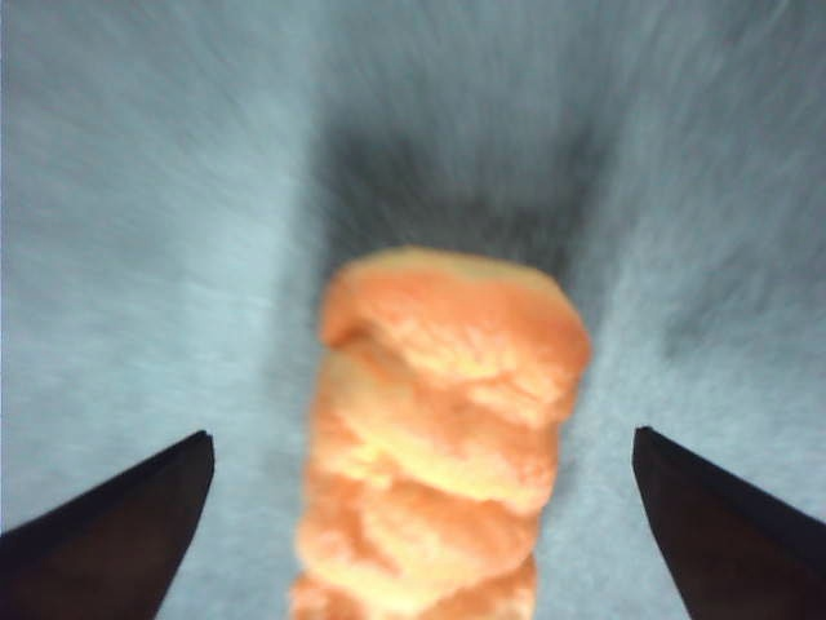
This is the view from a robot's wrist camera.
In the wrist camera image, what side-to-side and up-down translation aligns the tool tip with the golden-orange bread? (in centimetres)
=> Right 0.2 centimeters, then up 0.6 centimeters.
